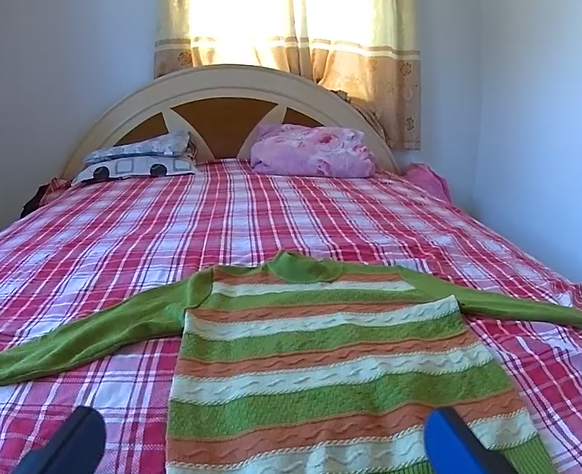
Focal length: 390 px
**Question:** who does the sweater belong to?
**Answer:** can't tell from the photo

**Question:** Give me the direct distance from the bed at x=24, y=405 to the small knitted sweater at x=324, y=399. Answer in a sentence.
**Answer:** The 3D distance between the bed at x=24, y=405 and the small knitted sweater at x=324, y=399 comes to 34.4cm.

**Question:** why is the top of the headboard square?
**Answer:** It isn't square, the top of the headboard is a rounded arch.

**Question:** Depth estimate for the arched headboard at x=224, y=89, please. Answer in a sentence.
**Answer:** The arched headboard at x=224, y=89 is at a depth of 188.0cm.

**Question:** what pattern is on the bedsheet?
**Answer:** plaid / checked

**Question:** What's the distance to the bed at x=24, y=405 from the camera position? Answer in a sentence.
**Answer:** The camera is separated from the bed at x=24, y=405 by 32.7cm.

